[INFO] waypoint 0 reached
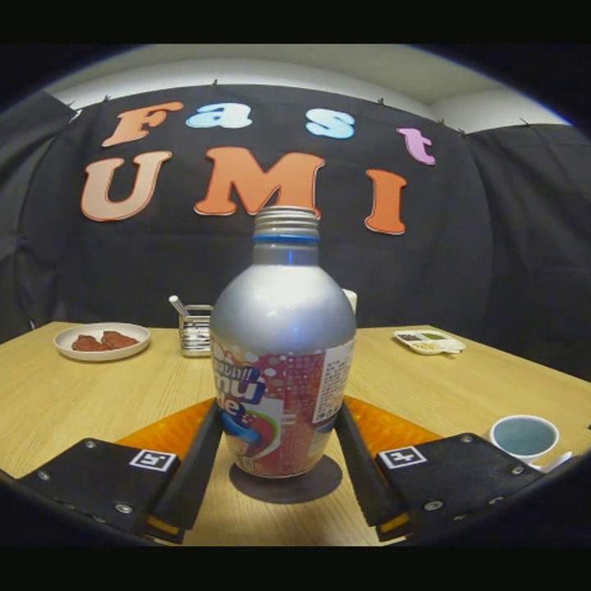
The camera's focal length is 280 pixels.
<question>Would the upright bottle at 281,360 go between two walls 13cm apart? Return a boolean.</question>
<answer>True</answer>
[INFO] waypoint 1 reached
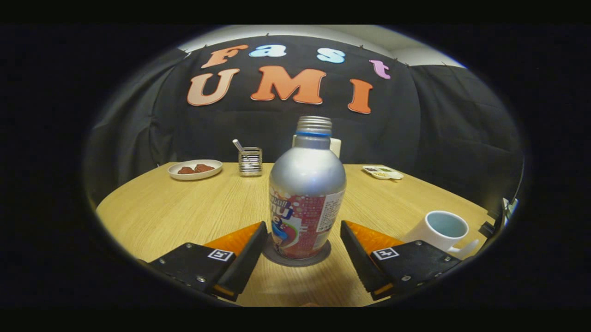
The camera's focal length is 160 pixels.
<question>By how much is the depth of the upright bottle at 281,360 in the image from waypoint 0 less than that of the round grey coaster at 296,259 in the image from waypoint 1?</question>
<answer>4.1cm.</answer>
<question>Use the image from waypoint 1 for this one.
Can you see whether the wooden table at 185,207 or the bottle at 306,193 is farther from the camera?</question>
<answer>The wooden table.</answer>
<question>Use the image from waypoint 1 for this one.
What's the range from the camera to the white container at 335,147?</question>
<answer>39.3cm.</answer>
